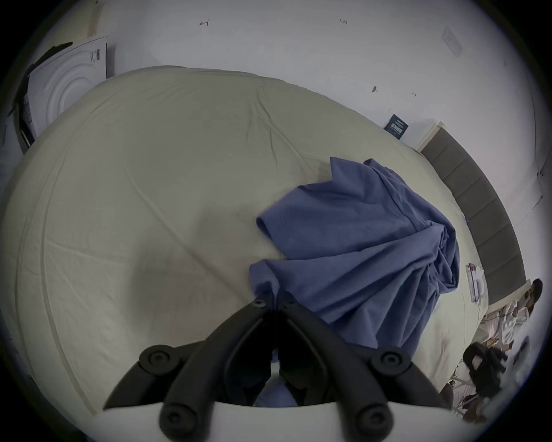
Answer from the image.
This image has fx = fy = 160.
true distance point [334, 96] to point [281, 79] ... 31.8 centimetres
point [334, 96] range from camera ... 72.0 centimetres
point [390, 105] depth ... 69.2 centimetres
